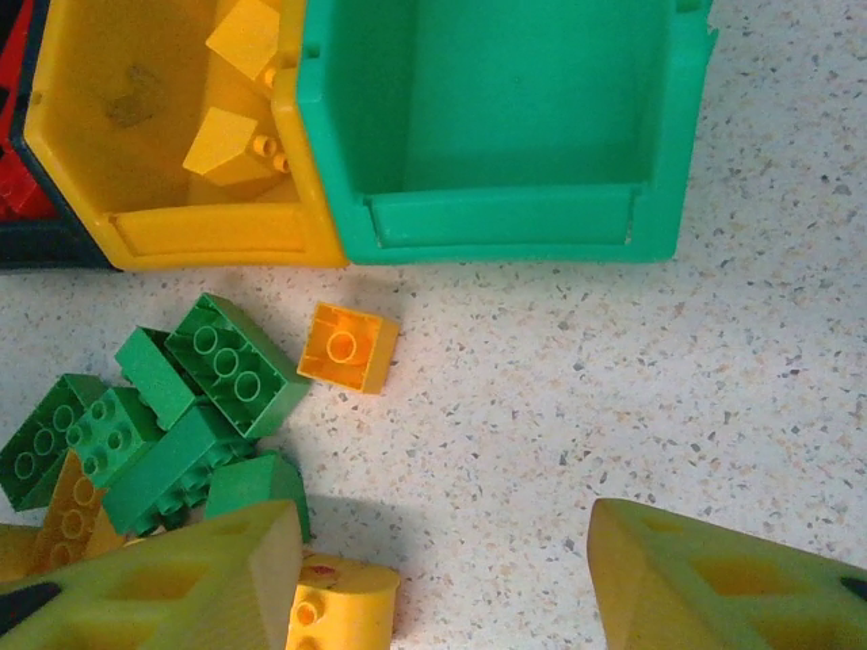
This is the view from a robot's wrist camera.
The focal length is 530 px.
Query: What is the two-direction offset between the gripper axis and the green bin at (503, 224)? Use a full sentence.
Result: The horizontal and vertical correction to target the green bin at (503, 224) is 2.2 cm to the right and 2.3 cm up.
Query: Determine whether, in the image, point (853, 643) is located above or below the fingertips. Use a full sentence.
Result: In the image, point (853, 643) is below the fingertips.
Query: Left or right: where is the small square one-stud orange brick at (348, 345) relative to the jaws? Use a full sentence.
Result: Relative to the end effector, the small square one-stud orange brick at (348, 345) falls on the left.
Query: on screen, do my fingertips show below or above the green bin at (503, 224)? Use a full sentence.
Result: In the image, the fingertips are below the green bin at (503, 224).
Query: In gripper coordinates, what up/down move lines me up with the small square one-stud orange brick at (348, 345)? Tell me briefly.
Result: Move the gripper 3.0 cm down.
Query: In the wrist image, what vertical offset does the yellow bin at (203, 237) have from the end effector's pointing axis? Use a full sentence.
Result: On the wrist cam picture, the yellow bin at (203, 237) is away from where the fingers aim, vertically, by 0.8 cm up.
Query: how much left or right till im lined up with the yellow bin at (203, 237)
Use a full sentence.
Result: Taken left-right from the claw, the yellow bin at (203, 237) is located 10.0 cm to the left.
